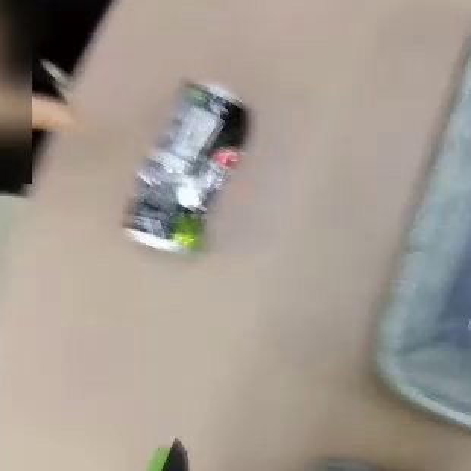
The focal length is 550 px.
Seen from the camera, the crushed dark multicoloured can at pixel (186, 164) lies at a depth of 34.2 cm.
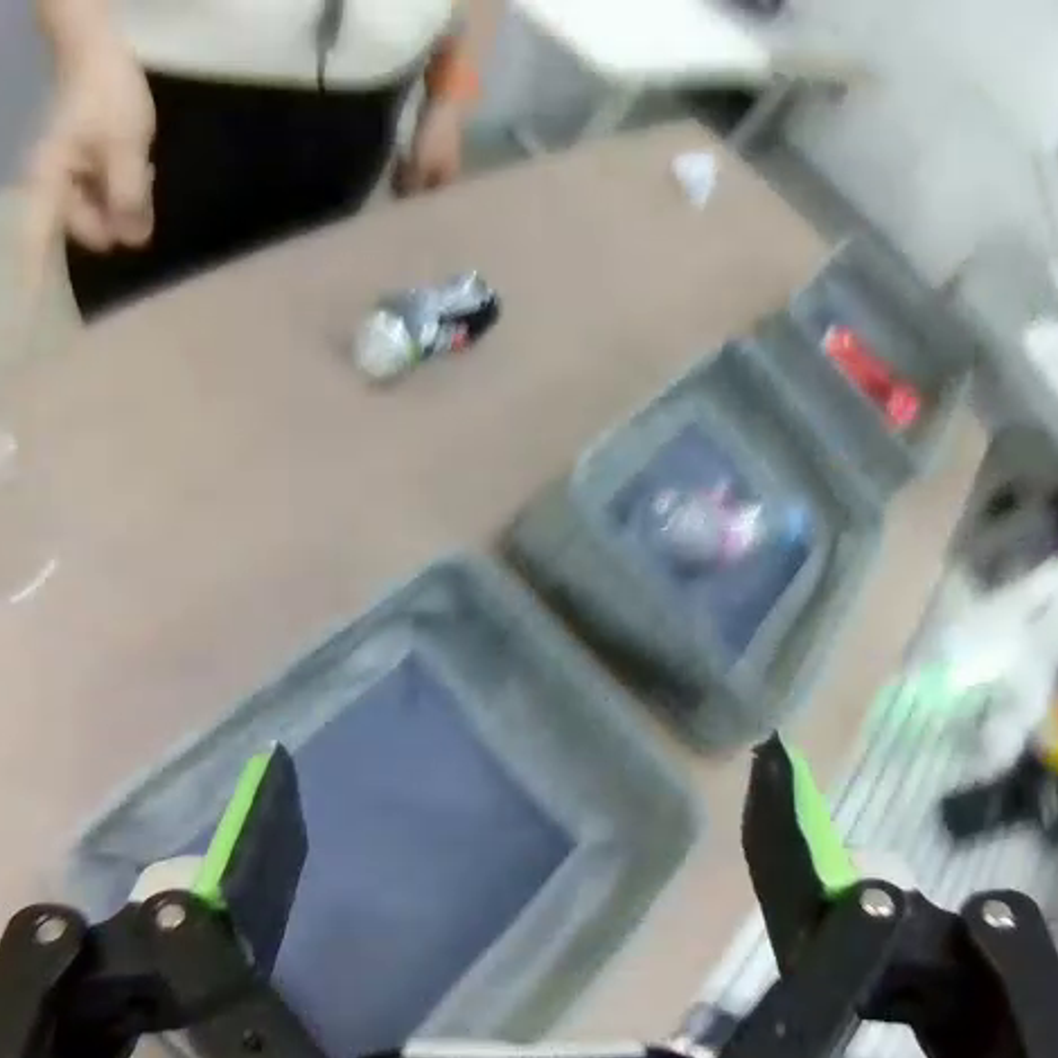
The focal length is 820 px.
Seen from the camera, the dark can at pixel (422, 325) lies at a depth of 56.7 cm.
